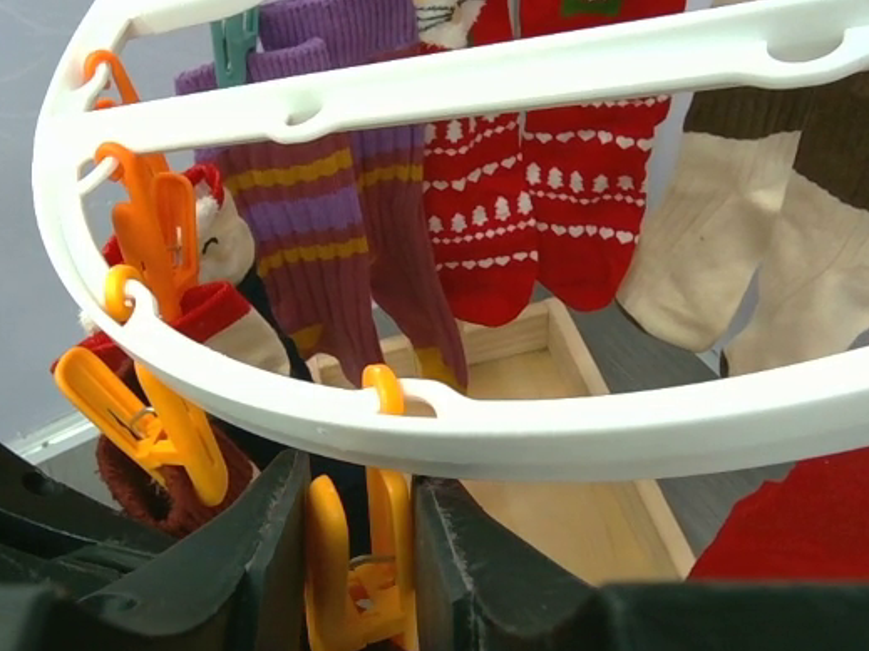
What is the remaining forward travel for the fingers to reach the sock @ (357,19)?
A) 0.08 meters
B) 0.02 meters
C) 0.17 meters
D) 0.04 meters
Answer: C
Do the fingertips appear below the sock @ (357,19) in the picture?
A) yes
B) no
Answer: A
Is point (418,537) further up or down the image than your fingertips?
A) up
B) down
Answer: B
